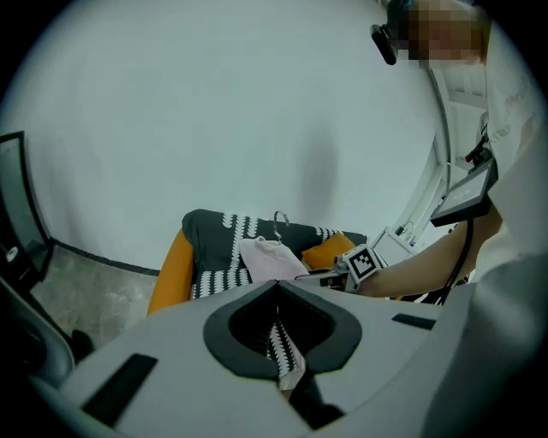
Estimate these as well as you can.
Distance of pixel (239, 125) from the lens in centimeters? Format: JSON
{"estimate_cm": 44.7}
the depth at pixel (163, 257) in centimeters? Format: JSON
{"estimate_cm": 64.5}
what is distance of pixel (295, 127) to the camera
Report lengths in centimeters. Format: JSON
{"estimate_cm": 51.1}
